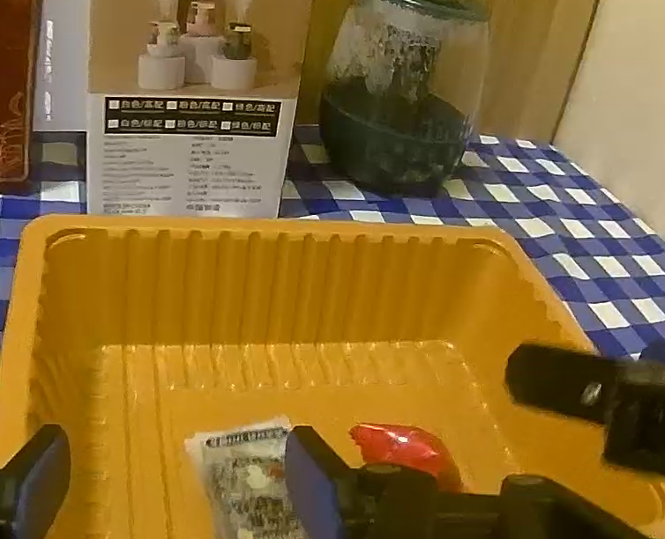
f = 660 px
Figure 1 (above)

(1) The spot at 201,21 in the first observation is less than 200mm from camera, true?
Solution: No.
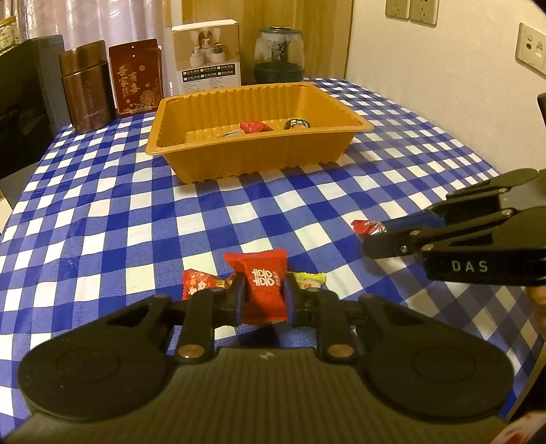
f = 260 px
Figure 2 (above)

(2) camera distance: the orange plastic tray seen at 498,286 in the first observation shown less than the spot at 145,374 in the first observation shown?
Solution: No.
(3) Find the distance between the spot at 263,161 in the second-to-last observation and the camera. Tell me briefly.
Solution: Approximately 434mm.
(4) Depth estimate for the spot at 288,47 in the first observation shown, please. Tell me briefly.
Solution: The spot at 288,47 in the first observation shown sits about 391mm away.
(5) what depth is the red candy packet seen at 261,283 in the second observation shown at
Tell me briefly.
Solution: Maybe 150mm.
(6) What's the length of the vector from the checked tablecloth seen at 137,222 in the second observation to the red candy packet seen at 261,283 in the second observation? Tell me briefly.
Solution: Around 174mm, point to point.
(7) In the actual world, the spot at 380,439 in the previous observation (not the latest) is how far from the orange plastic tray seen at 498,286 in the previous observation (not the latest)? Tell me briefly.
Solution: roughly 141mm
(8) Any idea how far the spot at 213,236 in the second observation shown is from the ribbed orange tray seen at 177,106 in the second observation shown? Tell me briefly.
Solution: Somewhere around 272mm.
